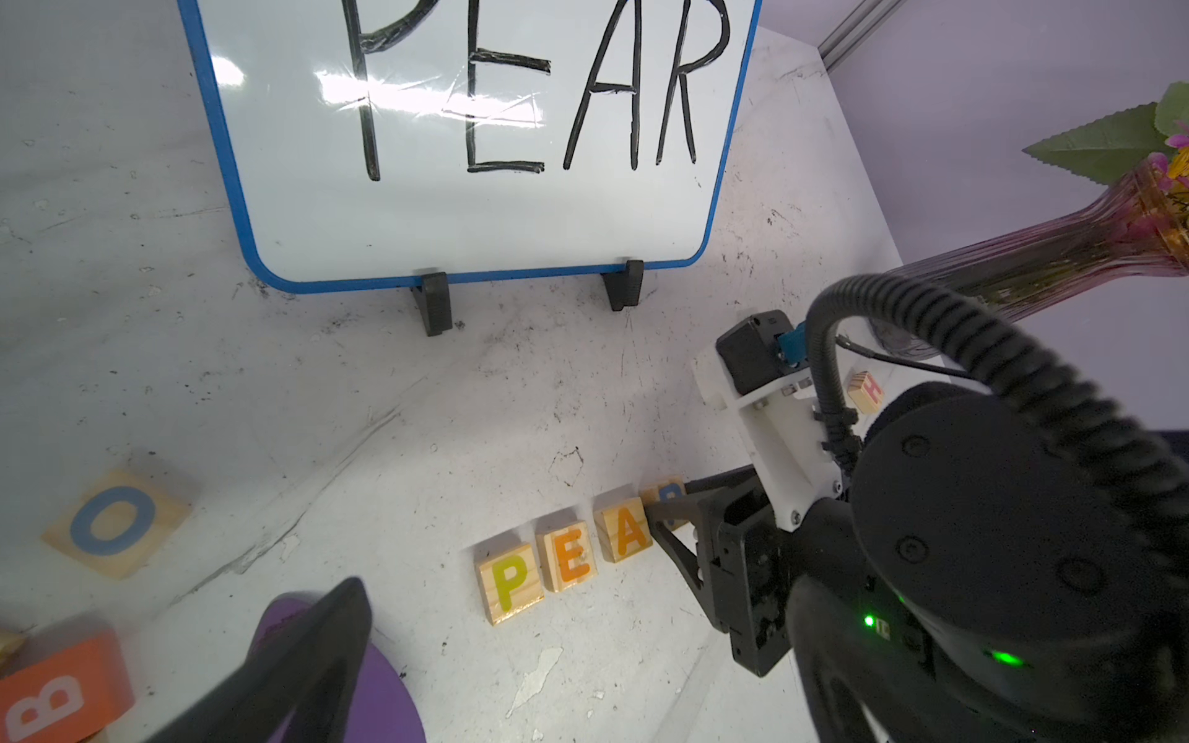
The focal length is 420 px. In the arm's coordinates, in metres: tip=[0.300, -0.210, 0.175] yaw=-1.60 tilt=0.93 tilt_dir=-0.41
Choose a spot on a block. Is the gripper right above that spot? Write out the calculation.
Block: pixel (509, 576)
Where the gripper would land: (458, 565)
Error right in the picture: about 0.025 m
Error up in the picture: about -0.005 m
Picture right, in the arm's axes = (cos(yaw), sin(yaw)) = (cos(-1.60), sin(-1.60)) = (-0.029, -1.000)
Picture up, in the arm's axes = (-sin(yaw), cos(yaw)) = (1.000, -0.029)
Move = error right * picture right + error up * picture up = 0.025 * (-0.029, -1.000) + (-0.005) * (1.000, -0.029) = (-0.006, -0.025) m
Target = tip + move = (0.300, -0.210) + (-0.006, -0.025) = (0.294, -0.235) m
Distance to move = sqrt((-0.006)^2 + (-0.025)^2) = 0.026 m
Lined up (within 0.02 m)? 0.026 >= 0.02, so no
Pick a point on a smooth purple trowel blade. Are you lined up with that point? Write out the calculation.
Smooth purple trowel blade: pixel (381, 718)
Where the gripper would land: (458, 565)
Error right in the picture: about -0.030 m
Error up in the picture: about -0.053 m
Picture right, in the arm's axes = (cos(yaw), sin(yaw)) = (cos(-1.60), sin(-1.60)) = (-0.029, -1.000)
Picture up, in the arm's axes = (-sin(yaw), cos(yaw)) = (1.000, -0.029)
Move = error right * picture right + error up * picture up = -0.030 * (-0.029, -1.000) + (-0.053) * (1.000, -0.029) = (-0.052, 0.032) m
Target = tip + move = (0.300, -0.210) + (-0.052, 0.032) = (0.248, -0.178) m
Distance to move = sqrt((-0.052)^2 + 0.032^2) = 0.061 m
Lined up (within 0.02 m)? 0.061 >= 0.02, so no
